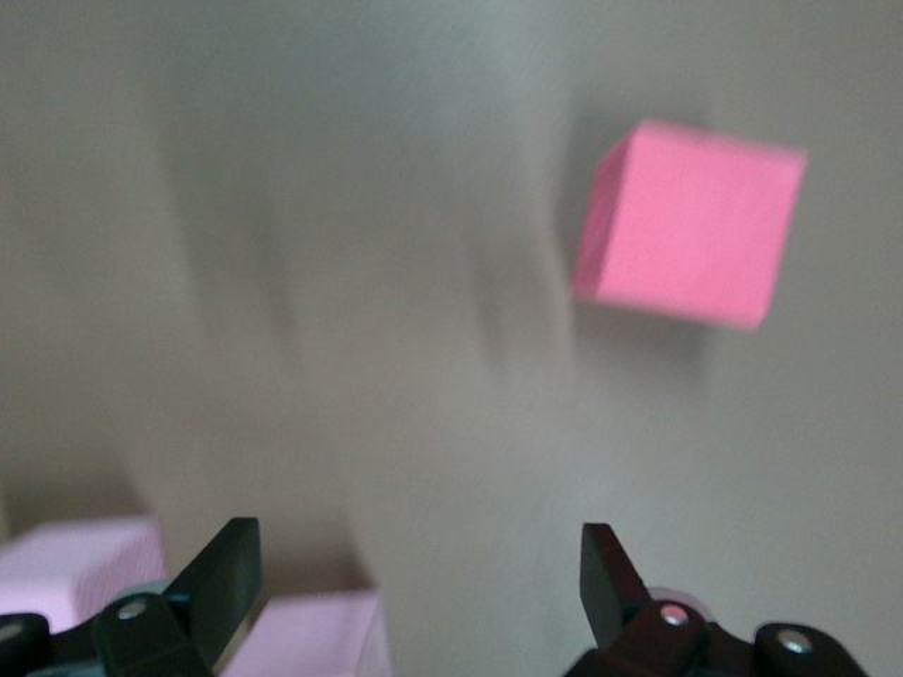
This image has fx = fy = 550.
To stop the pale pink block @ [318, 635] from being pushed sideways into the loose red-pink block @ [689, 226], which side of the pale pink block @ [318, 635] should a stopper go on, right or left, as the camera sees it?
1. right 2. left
1
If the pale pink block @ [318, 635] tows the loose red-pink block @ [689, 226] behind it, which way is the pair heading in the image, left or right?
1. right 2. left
2
